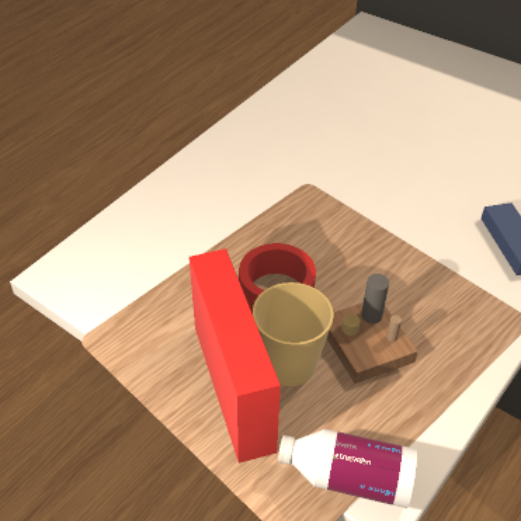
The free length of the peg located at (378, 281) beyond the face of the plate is 2.5 in.
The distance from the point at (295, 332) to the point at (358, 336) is 3.1 in.
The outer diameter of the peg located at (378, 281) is 1.0 in.
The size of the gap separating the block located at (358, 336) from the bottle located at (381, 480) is 3.7 in.
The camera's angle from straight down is 43°.
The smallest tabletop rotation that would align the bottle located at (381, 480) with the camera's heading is 78°.
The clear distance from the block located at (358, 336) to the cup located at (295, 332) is 1.0 in.
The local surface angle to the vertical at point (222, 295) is 90°.
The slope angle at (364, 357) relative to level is 0°.
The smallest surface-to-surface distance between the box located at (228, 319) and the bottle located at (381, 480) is 0.2 in.
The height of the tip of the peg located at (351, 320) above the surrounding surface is 0.6 in.
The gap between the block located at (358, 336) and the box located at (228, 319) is 4.3 in.
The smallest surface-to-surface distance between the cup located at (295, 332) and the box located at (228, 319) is 0.3 in.
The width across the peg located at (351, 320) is 0.8 in.
